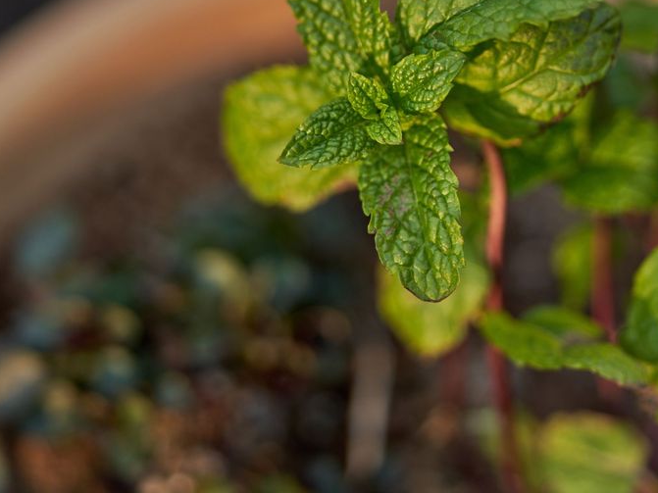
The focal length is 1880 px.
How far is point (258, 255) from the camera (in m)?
0.418
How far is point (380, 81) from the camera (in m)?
0.271
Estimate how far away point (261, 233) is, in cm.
42.1
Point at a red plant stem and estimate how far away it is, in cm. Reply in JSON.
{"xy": [495, 304], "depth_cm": 30.7}
